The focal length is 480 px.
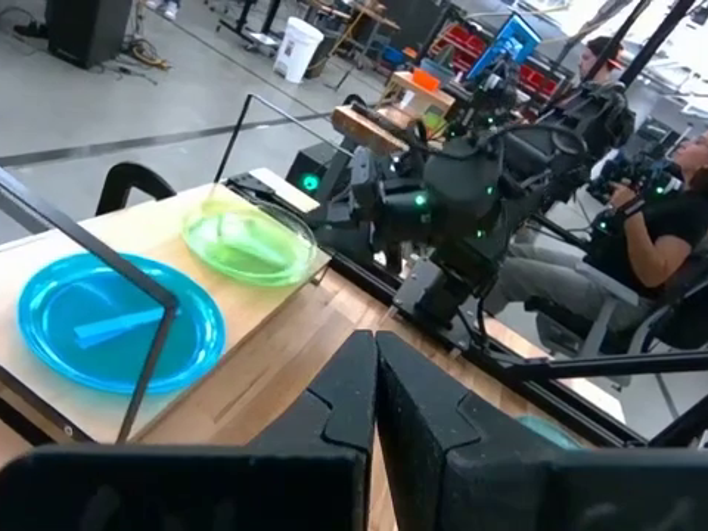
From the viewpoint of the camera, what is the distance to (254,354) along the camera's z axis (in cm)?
50.4

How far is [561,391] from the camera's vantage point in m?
0.718

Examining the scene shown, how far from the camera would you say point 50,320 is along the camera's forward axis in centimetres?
34.7

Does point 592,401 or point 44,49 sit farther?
point 44,49

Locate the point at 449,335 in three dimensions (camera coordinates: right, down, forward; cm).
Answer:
(13.6, 10.1, 69.5)

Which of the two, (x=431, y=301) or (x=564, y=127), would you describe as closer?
(x=564, y=127)

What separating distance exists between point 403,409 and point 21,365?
1.143ft

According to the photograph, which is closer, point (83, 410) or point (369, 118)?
point (83, 410)

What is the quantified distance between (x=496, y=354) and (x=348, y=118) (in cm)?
119.1

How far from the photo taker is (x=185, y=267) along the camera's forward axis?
48.8cm

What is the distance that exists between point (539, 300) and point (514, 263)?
182 millimetres

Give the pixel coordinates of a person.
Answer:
(686, 192)

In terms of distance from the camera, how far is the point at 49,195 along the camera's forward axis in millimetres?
1883

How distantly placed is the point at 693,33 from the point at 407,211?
4.616m

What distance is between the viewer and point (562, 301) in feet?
6.218

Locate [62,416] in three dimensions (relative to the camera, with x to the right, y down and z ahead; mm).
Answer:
(-194, 101, 307)

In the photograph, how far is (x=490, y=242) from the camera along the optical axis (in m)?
0.611

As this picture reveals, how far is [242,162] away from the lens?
9.987ft
